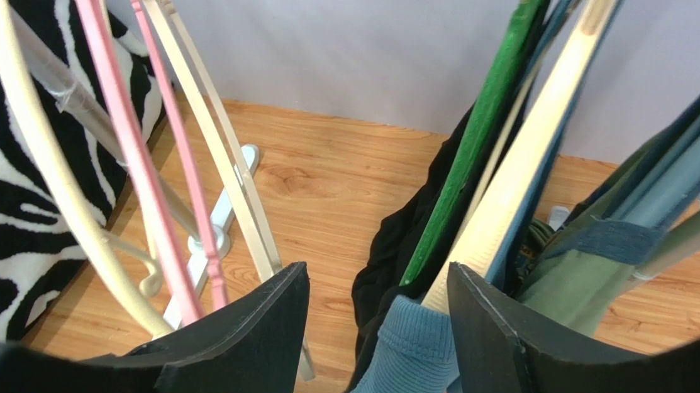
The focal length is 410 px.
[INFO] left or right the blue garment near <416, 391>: Right
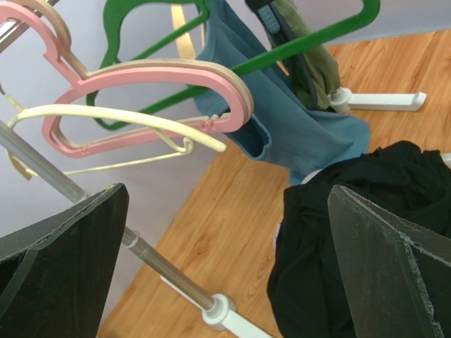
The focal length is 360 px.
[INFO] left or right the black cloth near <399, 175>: Right
